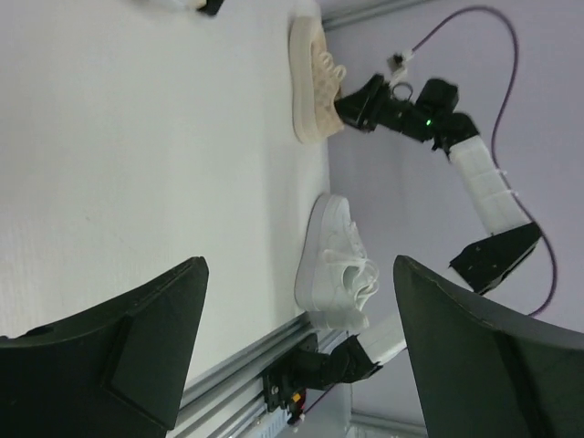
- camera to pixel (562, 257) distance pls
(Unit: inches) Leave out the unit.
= 28.4
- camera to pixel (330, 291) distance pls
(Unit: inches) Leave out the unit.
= 25.5
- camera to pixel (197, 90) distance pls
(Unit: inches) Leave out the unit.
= 17.7
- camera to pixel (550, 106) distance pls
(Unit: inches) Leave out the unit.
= 28.4
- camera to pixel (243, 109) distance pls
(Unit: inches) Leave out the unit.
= 21.3
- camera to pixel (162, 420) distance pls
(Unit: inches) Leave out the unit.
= 4.1
